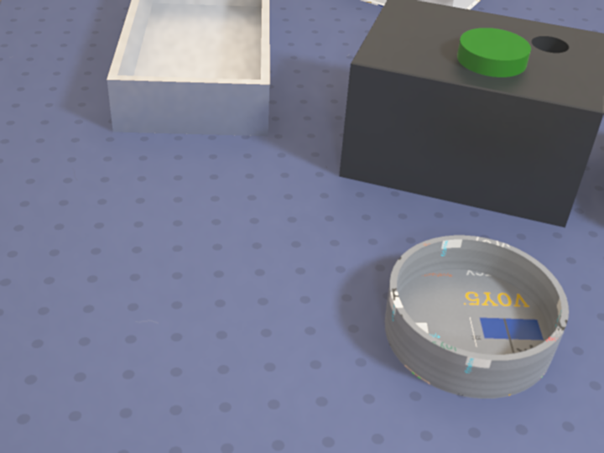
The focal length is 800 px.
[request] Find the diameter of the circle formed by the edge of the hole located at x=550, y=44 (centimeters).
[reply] 1.4
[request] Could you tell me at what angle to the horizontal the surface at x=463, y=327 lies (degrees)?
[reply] 0
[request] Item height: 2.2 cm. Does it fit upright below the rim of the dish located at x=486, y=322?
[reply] no
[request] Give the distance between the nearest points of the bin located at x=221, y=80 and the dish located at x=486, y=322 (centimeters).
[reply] 10.2
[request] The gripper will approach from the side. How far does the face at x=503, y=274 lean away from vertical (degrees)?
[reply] 3
